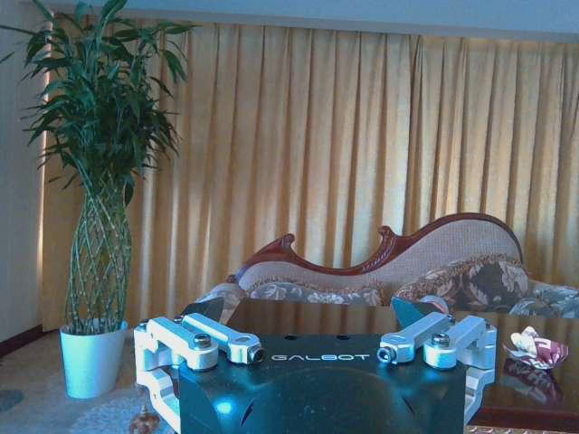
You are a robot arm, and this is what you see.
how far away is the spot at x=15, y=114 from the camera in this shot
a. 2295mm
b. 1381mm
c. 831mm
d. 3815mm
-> a.
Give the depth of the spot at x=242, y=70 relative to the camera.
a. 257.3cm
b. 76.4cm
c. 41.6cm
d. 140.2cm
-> a.
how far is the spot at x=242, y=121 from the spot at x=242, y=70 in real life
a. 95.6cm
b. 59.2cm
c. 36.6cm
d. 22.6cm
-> c.
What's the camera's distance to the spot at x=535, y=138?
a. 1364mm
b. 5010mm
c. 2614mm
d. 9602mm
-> c.
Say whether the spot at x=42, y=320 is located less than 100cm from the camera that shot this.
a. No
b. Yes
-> a.
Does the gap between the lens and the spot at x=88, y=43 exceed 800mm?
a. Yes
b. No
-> a.
